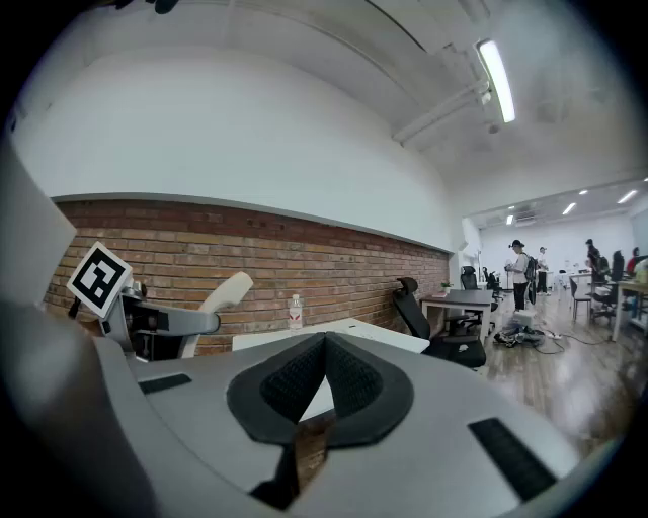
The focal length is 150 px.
Query: Depth comparison between point column 405, row 162 and point column 275, row 253: which is farther? Reply in plain English.
Result: point column 405, row 162
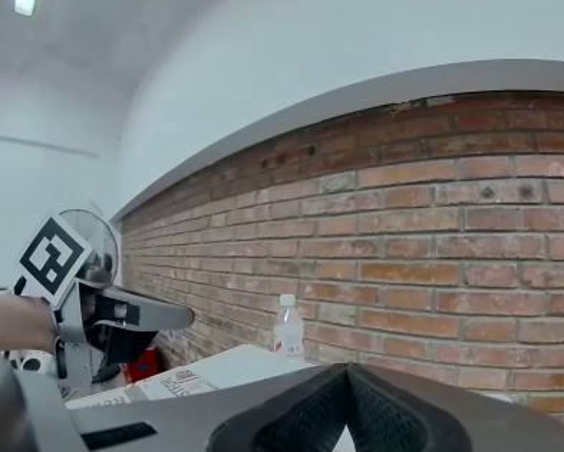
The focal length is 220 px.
Query: Depth comparison between point column 436, row 205 and point column 154, row 240: which is farther? Reply in plain English.
Result: point column 154, row 240
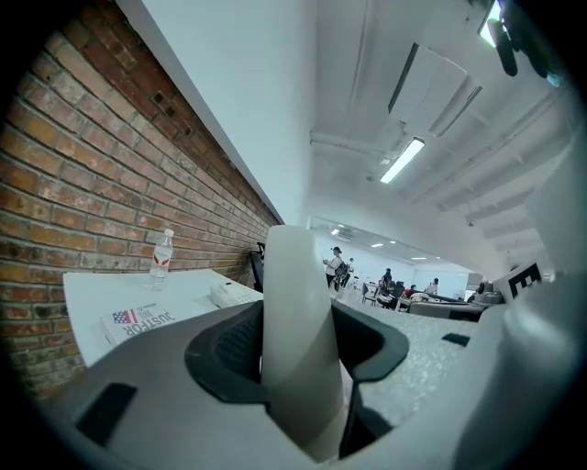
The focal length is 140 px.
Query: Depth comparison between point column 238, row 214 and point column 230, row 316: which is farther? Reply in plain English.
Result: point column 238, row 214
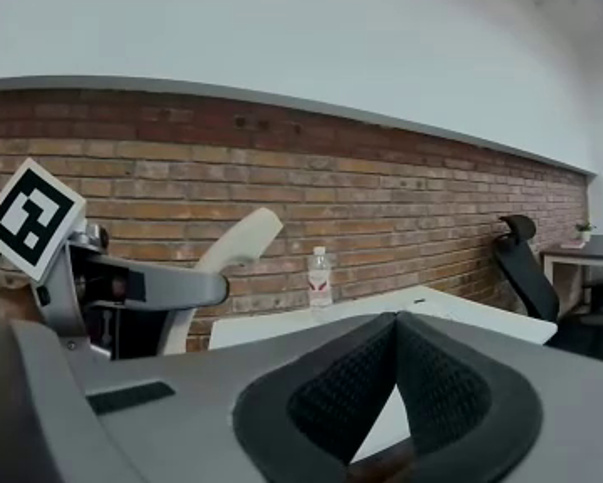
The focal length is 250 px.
Query: Depth comparison between point column 193, row 36 and point column 528, row 72: which is farther? Reply in plain English.
Result: point column 528, row 72
